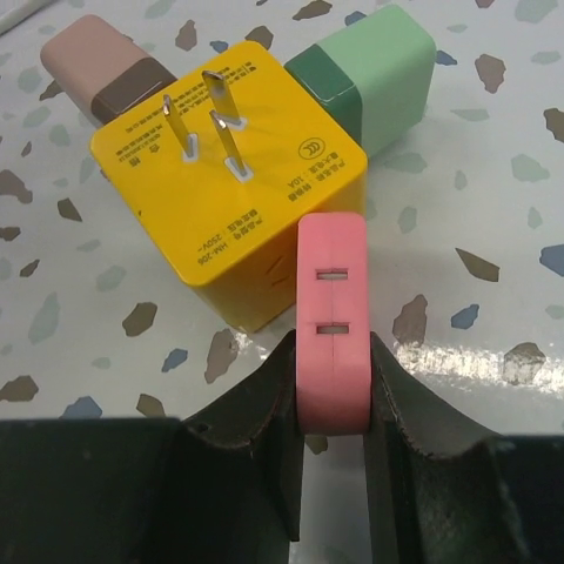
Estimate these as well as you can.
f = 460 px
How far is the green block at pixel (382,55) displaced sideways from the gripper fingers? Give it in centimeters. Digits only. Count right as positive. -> 1.5
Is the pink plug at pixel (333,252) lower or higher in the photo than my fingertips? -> higher
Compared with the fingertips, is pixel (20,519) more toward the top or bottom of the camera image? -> bottom
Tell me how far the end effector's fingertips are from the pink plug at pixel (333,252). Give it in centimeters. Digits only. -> 4.5
